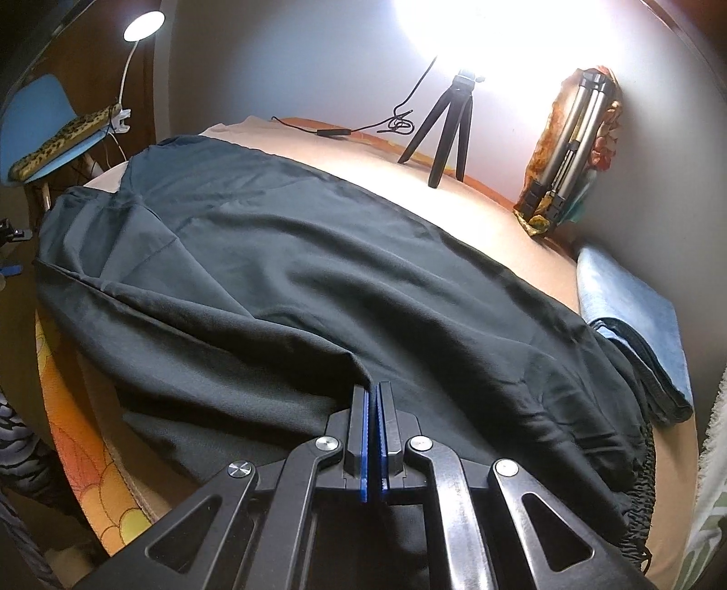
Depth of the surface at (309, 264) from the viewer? About 0.197 m.
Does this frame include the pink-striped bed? No.
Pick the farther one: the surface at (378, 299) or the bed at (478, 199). The bed at (478, 199).
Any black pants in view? Yes.
